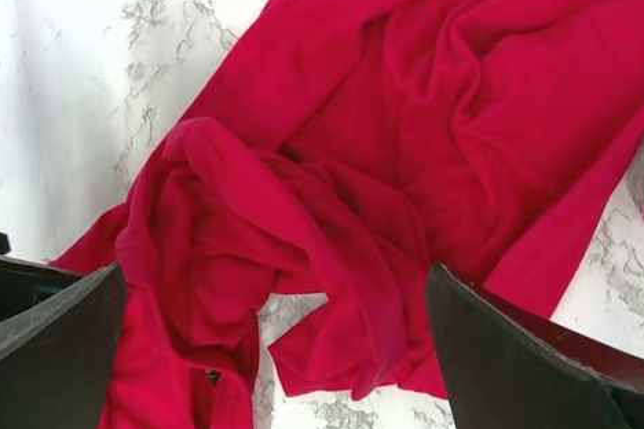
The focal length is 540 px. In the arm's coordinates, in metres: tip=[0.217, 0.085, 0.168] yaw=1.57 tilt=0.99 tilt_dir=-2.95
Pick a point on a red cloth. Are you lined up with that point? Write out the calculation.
Red cloth: pixel (445, 94)
Going straight down, the gripper lands at: (334, 273)
Gap right in the image ≈ 0.052 m
Gap up in the image ≈ 0.089 m
Image right, in the arm's axes = (cos(yaw), sin(yaw)) = (cos(1.57), sin(1.57)) = (0.001, 1.000)
Image up, in the arm's axes = (-sin(yaw), cos(yaw)) = (-1.000, 0.001)
Move = gap right × image right + gap up × image up = 0.052 × (0.001, 1.000) + 0.089 × (-1.000, 0.001) = (-0.089, 0.052) m
New position = tip + move = (0.217, 0.085) + (-0.089, 0.052) = (0.128, 0.137) m
Length of the move = √((-0.089)² + 0.052²) = 0.103 m
Lined up (within 0.02 m)? 0.103 ≥ 0.02, so no
